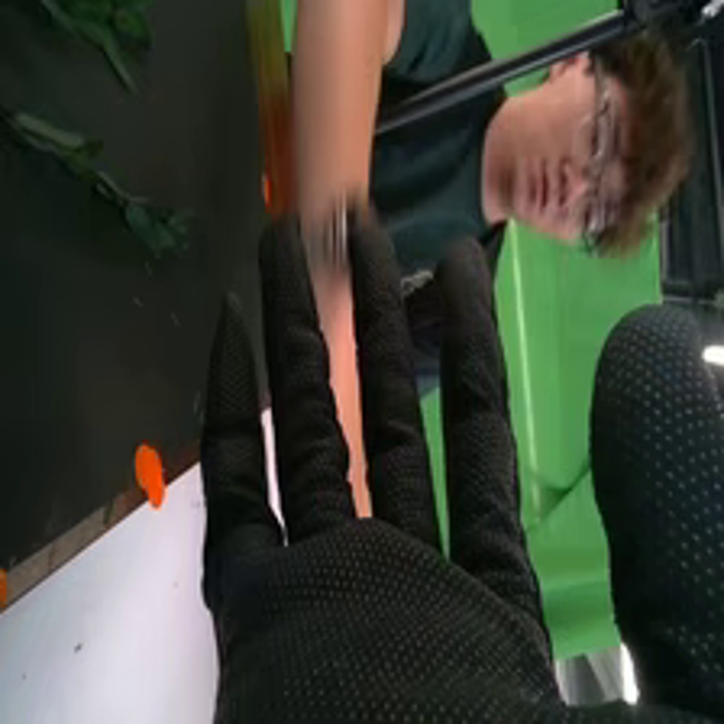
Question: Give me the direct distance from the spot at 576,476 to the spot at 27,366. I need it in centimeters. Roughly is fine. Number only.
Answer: 152

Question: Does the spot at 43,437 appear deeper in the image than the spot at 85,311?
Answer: No.

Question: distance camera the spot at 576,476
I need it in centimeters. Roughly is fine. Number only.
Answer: 133

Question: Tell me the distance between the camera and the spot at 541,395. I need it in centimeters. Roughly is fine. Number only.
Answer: 135

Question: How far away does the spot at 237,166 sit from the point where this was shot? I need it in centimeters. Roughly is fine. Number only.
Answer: 32

